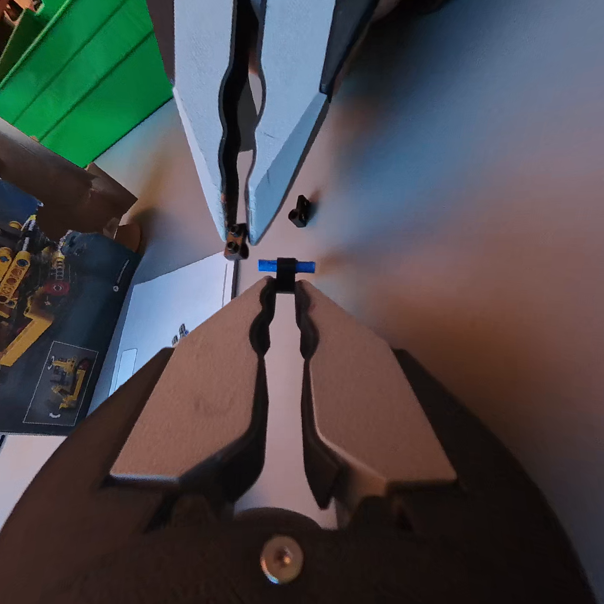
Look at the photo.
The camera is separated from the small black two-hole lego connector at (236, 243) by 15 centimetres.
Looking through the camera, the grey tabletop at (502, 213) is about 15 centimetres away.
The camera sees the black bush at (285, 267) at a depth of 14 centimetres.
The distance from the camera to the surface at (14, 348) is 20 centimetres.
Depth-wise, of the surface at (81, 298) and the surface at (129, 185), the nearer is the surface at (81, 298).
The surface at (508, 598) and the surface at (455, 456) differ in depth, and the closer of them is the surface at (508, 598).
